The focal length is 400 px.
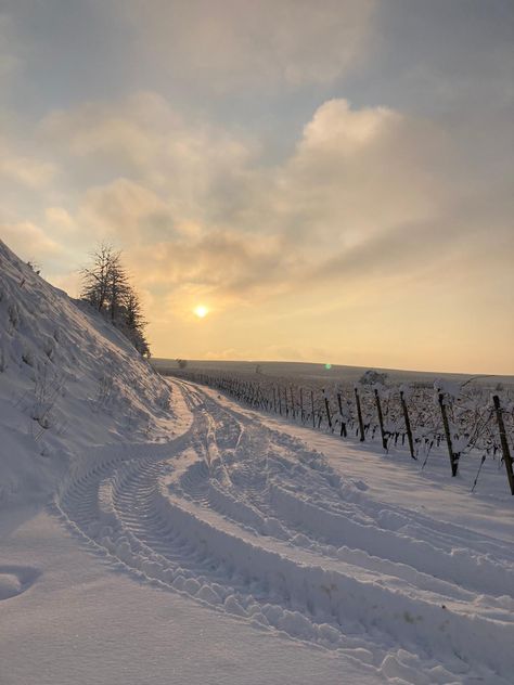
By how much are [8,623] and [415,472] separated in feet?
27.5

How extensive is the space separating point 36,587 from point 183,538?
1.76m

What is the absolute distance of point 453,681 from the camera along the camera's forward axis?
2.51 m

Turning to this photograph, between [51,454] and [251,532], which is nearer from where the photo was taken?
[251,532]

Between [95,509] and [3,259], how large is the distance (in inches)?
500

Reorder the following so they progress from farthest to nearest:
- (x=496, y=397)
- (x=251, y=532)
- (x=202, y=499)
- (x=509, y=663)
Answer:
(x=496, y=397) → (x=202, y=499) → (x=251, y=532) → (x=509, y=663)

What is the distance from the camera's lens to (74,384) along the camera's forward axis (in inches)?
429

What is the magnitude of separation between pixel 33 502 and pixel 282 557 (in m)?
3.60

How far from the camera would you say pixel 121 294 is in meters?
40.5

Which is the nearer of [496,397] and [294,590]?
[294,590]

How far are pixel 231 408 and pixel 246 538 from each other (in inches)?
711

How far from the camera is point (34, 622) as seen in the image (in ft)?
9.33

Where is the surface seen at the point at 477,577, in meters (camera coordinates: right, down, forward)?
(2.17, 2.30, 3.92)

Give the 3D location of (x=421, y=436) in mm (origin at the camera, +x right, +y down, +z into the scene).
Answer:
(4978, 2842, 12109)

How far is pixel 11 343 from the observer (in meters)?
9.51

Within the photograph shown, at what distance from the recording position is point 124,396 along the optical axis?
13078 mm

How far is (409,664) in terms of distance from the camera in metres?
2.64

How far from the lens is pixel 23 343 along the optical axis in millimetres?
9930

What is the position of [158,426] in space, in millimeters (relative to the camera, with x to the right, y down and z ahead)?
(-3183, 2726, 12961)

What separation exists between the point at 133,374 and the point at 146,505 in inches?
515

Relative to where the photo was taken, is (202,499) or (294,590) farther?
(202,499)

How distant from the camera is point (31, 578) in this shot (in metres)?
3.57

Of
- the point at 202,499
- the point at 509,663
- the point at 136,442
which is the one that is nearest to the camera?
the point at 509,663
